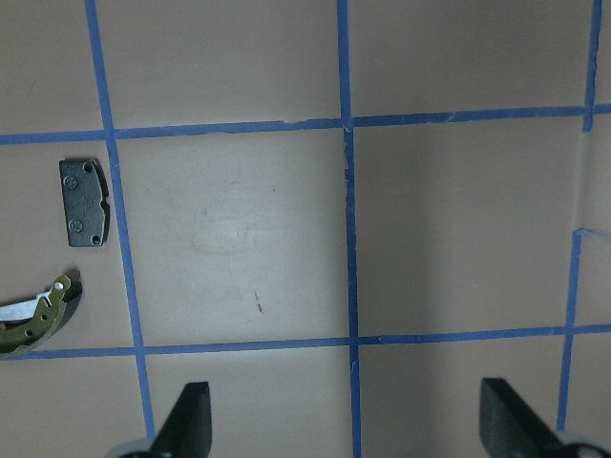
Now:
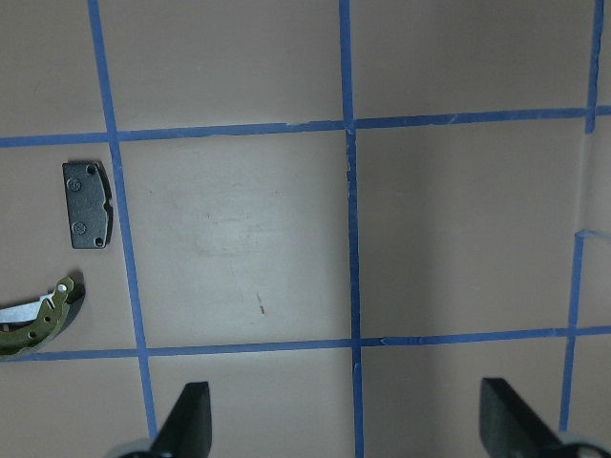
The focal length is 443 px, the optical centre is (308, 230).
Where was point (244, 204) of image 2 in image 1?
[242, 202]
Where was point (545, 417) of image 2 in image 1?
[544, 416]
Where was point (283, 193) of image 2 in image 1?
[280, 191]
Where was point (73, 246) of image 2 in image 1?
[70, 244]
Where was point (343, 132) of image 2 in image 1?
[340, 130]
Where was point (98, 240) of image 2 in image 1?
[95, 238]
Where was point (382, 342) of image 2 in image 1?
[380, 340]
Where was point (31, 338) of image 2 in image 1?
[27, 336]
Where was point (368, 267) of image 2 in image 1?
[365, 265]
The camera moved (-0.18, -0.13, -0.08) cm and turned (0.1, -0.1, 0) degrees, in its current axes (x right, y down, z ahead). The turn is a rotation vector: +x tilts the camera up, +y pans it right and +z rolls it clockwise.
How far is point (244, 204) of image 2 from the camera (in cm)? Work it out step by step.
Same point in image 1: (242, 202)
Lens distortion: small
Corrected for the turn = (242, 202) rotated by (-0.1, 0.1, 0) degrees = (243, 203)
Parallax in x = 243 - 244 = -1 px, too small to triangulate
Estimated depth ≈ 46.2 cm
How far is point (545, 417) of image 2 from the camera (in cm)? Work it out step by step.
Same point in image 1: (544, 416)
Lens distortion: small
Corrected for the turn = (544, 416) rotated by (-0.1, 0.1, 0) degrees = (545, 417)
Parallax in x = 545 - 545 = 0 px, too small to triangulate
Estimated depth ≈ 51.6 cm
